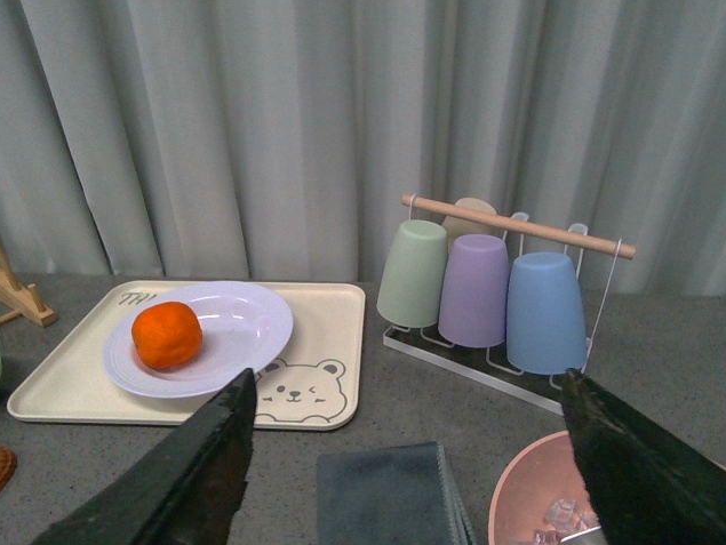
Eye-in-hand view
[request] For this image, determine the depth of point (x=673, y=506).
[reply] 0.068 meters
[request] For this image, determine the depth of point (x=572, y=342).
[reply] 0.432 meters
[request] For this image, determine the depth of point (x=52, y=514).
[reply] 0.387 meters
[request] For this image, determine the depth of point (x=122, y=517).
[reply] 0.060 meters
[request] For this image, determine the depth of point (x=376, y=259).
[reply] 0.726 meters
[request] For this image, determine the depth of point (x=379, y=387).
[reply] 0.517 meters
